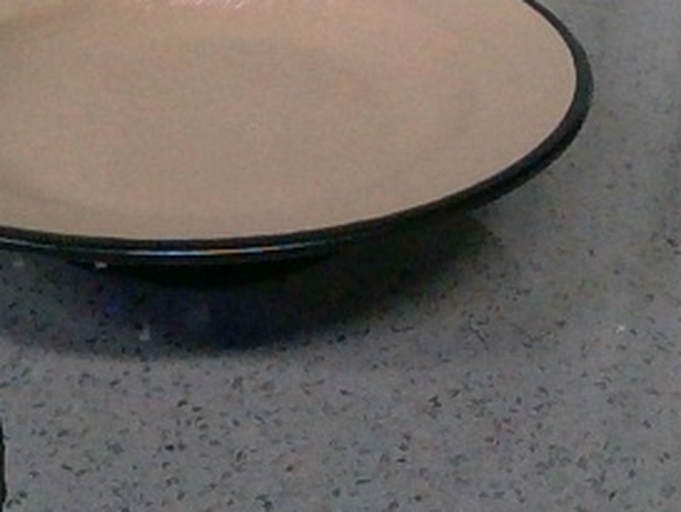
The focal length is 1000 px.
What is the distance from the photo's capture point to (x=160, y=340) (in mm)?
242

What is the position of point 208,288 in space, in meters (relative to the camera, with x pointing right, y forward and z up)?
(-0.035, 0.261, -0.008)

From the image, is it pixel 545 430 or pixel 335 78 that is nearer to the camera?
pixel 545 430

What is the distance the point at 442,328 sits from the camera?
0.251 metres

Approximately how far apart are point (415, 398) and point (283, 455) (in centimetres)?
3.5

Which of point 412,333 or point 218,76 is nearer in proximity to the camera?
point 412,333

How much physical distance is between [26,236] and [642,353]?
0.485 ft

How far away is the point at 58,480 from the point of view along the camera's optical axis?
204mm

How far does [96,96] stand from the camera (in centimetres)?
31.4

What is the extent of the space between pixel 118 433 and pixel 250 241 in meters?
0.054

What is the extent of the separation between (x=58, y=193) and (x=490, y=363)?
126mm

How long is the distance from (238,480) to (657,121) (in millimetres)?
225

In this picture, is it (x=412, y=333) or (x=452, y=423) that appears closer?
(x=452, y=423)

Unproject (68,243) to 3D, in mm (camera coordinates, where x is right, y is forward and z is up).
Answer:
(-54, 197, 3)

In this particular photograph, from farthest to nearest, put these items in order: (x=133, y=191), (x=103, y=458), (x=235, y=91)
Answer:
(x=235, y=91) → (x=133, y=191) → (x=103, y=458)

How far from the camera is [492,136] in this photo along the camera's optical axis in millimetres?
255

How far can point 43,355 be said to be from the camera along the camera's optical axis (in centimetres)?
23.7

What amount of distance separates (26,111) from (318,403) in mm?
141

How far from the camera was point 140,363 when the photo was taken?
0.236 m

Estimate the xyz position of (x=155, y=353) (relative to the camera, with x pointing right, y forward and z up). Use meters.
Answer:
(-0.044, 0.239, -0.023)

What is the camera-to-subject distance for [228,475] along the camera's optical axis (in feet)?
0.678

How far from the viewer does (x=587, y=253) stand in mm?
284

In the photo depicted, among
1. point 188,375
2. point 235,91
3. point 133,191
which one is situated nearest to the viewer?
point 188,375
